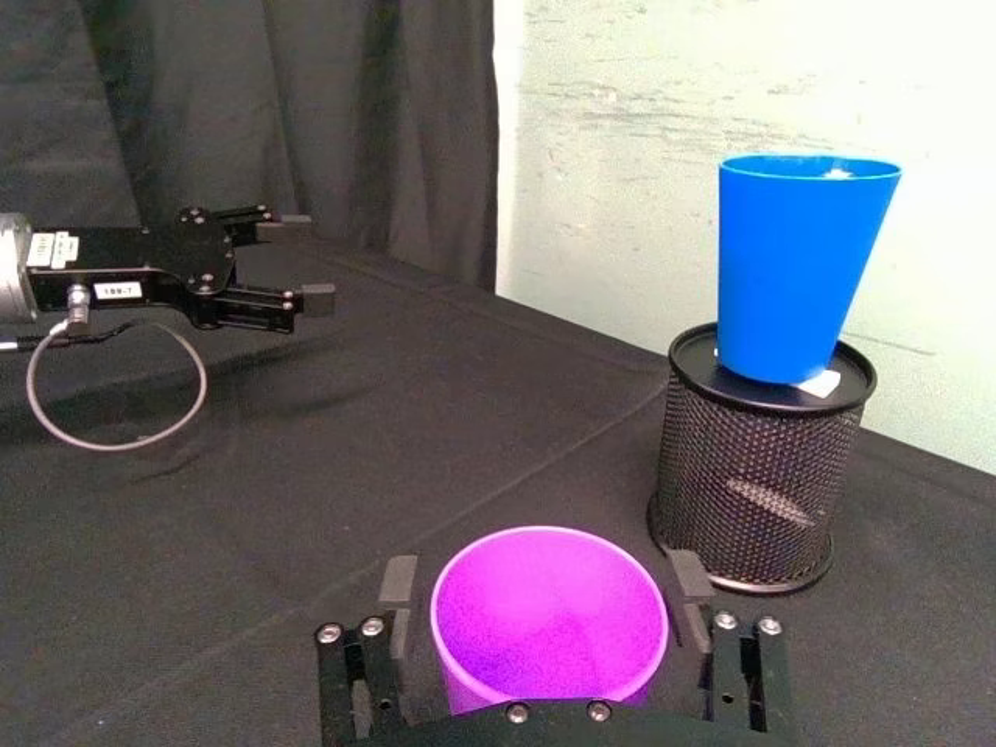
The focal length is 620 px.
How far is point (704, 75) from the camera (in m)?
0.703
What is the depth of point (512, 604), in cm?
17.0
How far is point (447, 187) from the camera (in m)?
0.924
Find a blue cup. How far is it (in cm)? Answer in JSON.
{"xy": [800, 217], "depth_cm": 20.8}
